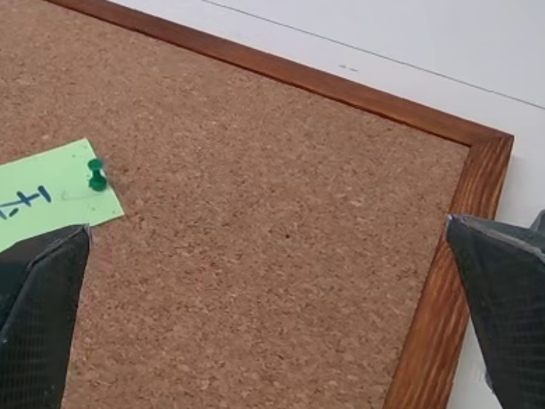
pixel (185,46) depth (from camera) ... 12 inches
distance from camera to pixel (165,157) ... 9 inches
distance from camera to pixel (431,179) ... 10 inches
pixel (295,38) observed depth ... 13 inches
